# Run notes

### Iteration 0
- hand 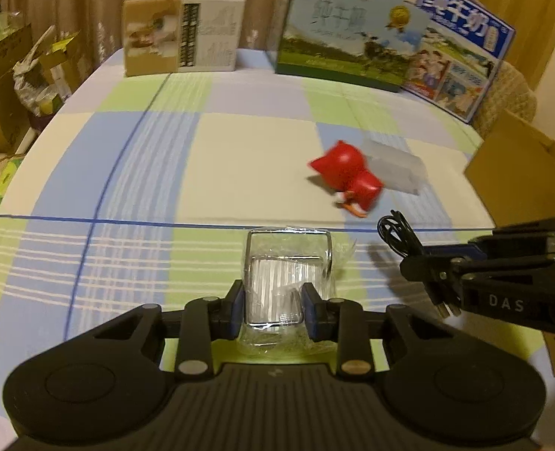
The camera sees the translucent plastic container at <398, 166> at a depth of 271 millimeters.

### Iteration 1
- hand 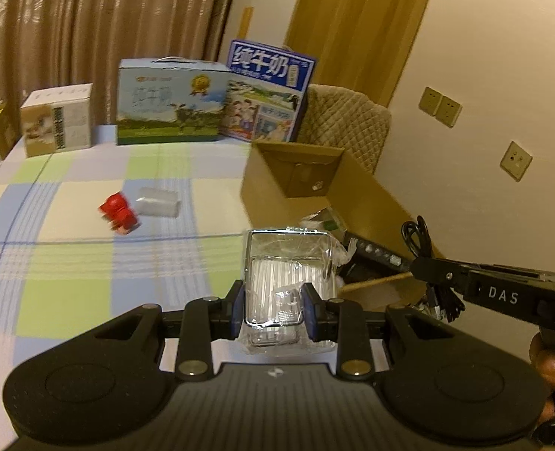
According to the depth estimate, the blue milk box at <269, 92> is 668 millimeters from the camera.
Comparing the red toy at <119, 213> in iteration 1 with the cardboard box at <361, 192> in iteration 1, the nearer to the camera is the red toy.
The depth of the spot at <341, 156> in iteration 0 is 245 millimeters.
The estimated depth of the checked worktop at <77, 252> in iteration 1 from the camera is 352 millimeters.
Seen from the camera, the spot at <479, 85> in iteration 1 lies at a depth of 623 millimeters.
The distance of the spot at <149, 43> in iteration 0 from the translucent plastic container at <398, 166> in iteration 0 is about 381 millimeters.
